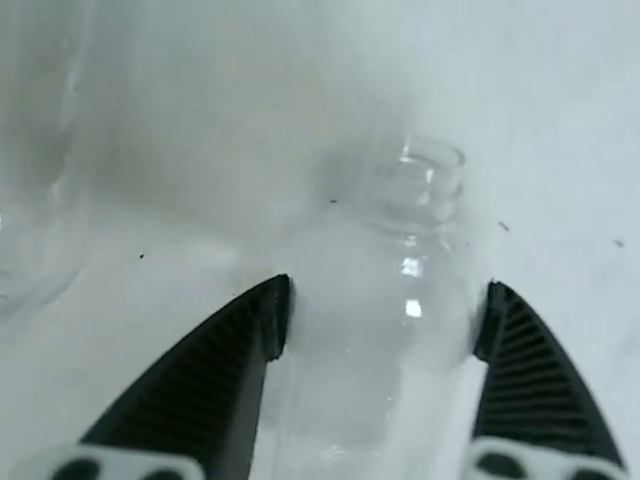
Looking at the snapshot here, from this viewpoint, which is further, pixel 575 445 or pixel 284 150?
pixel 284 150

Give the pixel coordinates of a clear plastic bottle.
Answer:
(382, 253)

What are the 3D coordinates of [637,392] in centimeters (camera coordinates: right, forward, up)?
(9.0, 14.6, -4.3)

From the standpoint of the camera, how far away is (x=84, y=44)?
120 mm

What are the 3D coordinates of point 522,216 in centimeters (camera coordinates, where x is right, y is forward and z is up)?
(5.0, 12.7, 0.6)

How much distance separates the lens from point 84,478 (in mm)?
74

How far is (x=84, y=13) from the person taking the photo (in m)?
0.12

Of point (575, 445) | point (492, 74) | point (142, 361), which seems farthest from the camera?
point (142, 361)

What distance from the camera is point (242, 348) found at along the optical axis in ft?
0.36

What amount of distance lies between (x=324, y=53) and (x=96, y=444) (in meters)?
0.09

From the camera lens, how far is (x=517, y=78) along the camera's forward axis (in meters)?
0.11

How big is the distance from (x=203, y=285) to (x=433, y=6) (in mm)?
91

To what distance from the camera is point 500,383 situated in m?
0.10

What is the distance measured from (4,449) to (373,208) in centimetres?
15.5

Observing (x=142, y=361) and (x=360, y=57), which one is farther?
(x=142, y=361)

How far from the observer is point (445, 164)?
0.12 metres

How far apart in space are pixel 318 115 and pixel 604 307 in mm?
90

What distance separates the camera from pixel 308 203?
0.13 m
